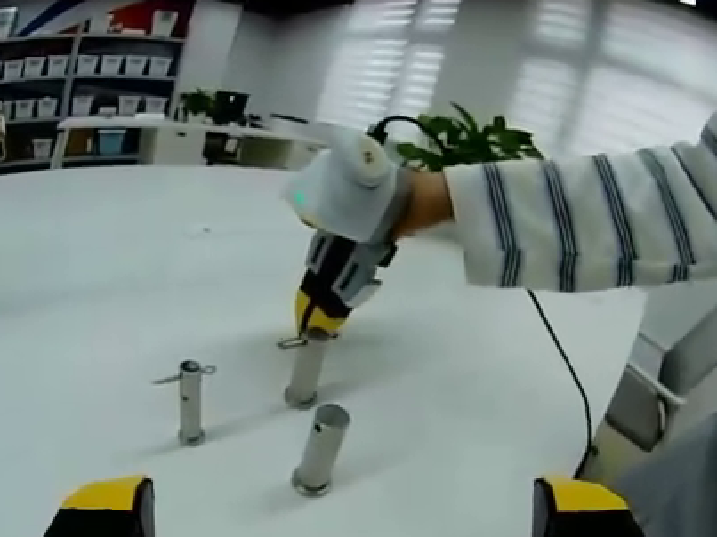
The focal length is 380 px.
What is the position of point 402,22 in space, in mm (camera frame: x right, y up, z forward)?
(471, 2489, 3190)

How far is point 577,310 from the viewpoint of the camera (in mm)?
766

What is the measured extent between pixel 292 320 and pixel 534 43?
2961 mm

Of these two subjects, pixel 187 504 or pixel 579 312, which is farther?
pixel 579 312

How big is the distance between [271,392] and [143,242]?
0.34 metres

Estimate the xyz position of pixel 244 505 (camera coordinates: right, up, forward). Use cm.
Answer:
(-6.7, -13.9, 18.4)

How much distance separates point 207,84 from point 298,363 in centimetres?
551.7

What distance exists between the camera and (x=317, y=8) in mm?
4180

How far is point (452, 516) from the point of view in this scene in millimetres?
214

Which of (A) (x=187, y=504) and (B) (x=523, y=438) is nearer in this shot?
(A) (x=187, y=504)

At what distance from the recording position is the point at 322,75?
4.09 m

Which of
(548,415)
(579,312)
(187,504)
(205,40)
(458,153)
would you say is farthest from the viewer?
(205,40)

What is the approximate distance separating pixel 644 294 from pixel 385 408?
1.79 m

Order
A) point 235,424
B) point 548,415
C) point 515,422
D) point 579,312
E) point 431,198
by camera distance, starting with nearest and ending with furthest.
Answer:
point 235,424 < point 431,198 < point 515,422 < point 548,415 < point 579,312

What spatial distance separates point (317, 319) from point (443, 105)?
3.06 m

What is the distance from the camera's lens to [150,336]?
30.1 cm

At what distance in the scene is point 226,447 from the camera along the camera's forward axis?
0.22 meters

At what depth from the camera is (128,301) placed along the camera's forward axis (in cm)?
34.1

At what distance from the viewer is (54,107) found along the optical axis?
3232 mm

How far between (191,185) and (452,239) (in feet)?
2.23

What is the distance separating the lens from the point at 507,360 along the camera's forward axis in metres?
0.45

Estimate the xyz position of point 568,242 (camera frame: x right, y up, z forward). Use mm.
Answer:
(167, 25, 269)

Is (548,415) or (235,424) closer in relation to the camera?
(235,424)
